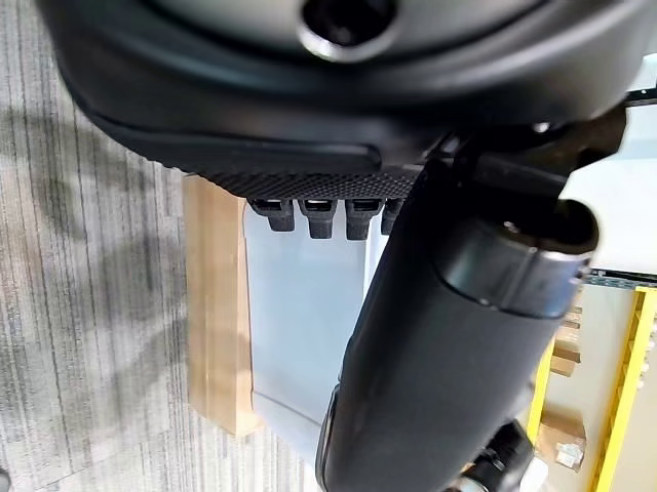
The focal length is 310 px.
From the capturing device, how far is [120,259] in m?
0.517

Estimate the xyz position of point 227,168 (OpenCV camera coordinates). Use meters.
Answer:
(-0.026, -0.021, 0.071)

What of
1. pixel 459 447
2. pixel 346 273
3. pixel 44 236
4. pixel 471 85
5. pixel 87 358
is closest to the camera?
pixel 471 85

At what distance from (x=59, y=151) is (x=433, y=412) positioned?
0.599 m

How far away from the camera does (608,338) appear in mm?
1141

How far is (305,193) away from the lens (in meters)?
0.094

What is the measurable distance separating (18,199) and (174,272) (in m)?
0.233

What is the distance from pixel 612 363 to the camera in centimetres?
113.7

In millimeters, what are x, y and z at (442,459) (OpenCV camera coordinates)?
(25, 50, 78)

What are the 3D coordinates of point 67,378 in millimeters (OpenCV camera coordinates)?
(-438, 189, 490)

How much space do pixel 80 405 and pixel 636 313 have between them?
155.2cm

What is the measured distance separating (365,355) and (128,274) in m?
0.585

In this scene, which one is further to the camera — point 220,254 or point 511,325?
point 220,254

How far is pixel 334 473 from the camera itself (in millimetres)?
89

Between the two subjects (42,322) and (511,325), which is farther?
(42,322)

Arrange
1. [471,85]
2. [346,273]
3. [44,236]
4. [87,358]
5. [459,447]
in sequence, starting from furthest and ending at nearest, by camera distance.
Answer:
[87,358] > [44,236] > [346,273] > [459,447] > [471,85]

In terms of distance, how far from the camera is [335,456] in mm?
87

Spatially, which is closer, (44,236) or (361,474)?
(361,474)

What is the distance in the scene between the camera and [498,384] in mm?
69

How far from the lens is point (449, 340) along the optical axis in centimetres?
6.5

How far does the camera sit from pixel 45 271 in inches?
17.83

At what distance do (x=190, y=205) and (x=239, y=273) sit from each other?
0.182 meters

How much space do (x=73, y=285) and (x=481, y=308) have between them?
2.004 feet
